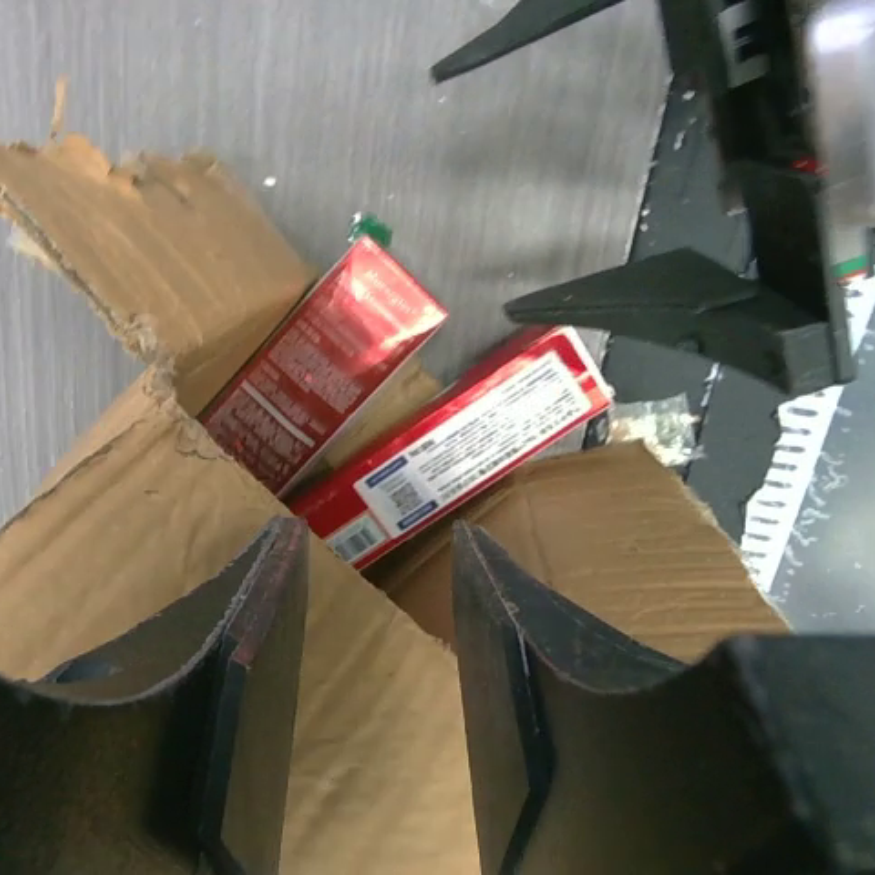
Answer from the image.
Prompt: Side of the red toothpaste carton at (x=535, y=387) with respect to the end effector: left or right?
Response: right

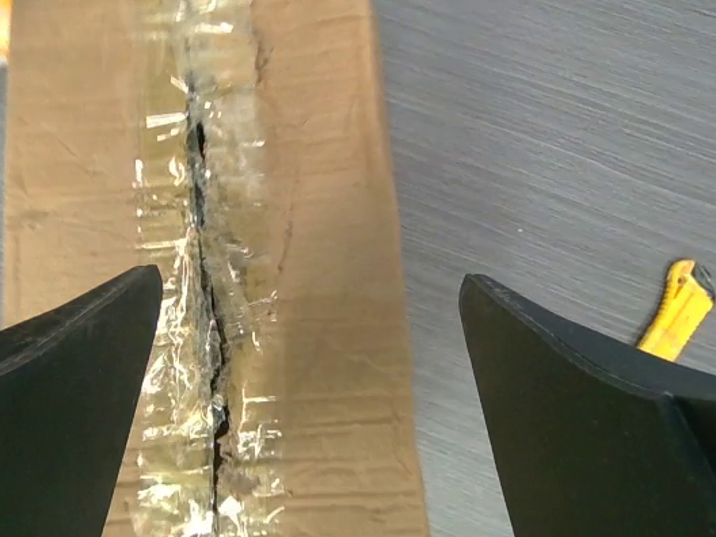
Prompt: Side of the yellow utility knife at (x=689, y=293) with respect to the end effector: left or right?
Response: right

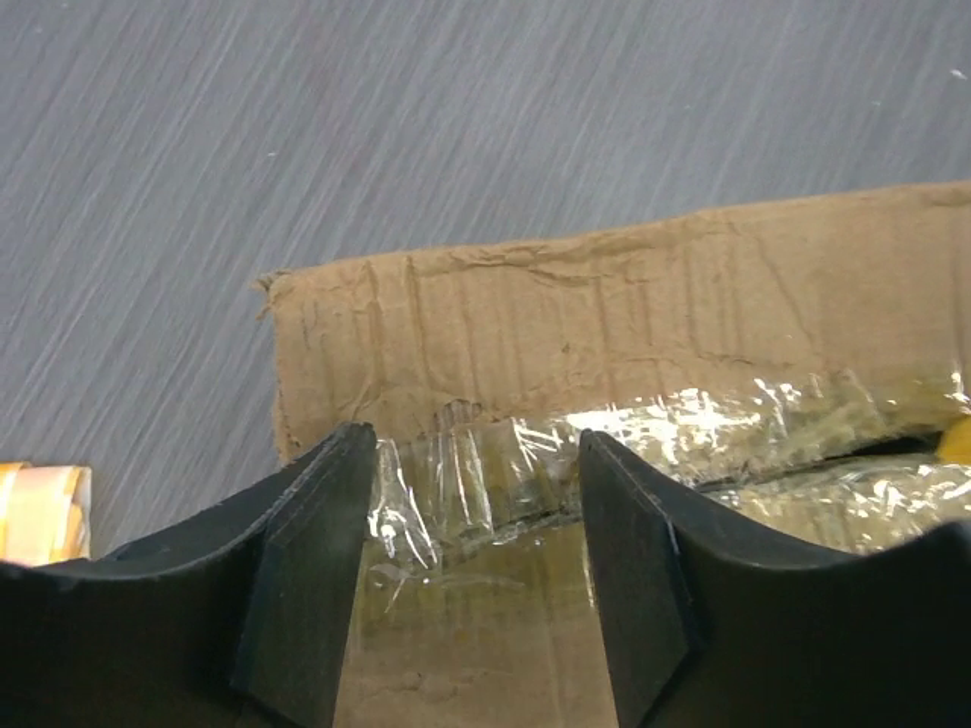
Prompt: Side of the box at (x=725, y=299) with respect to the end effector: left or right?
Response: right

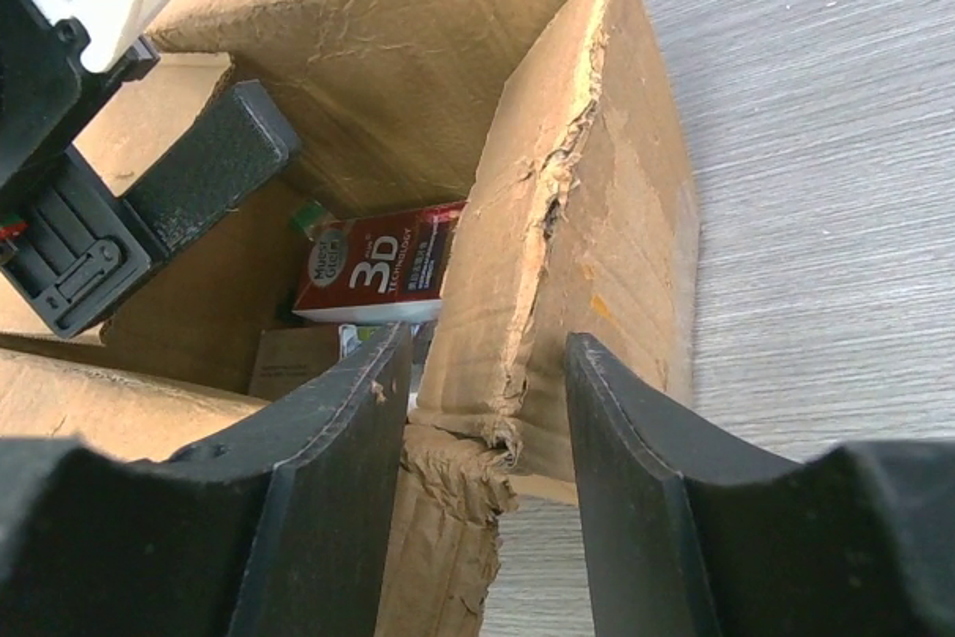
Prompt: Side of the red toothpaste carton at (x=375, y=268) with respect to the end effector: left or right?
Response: left

